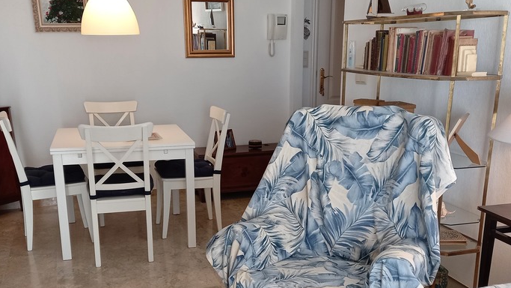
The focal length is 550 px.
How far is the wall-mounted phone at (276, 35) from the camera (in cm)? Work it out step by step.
Edge pixels: (273, 13), (273, 56)
Physical size across the line of sight ≈ 40.4 cm
Size in pixels = 56 - 13 = 43 px
Distance from the camera = focal length × physical size / size in pixels = 550 × 40.4 / 43 = 516.7 cm
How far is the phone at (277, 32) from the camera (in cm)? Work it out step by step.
Edge pixels: (273, 13), (273, 56)
Physical size across the line of sight ≈ 40.4 cm
Size in pixels = 56 - 13 = 43 px
Distance from the camera = focal length × physical size / size in pixels = 550 × 40.4 / 43 = 516.7 cm
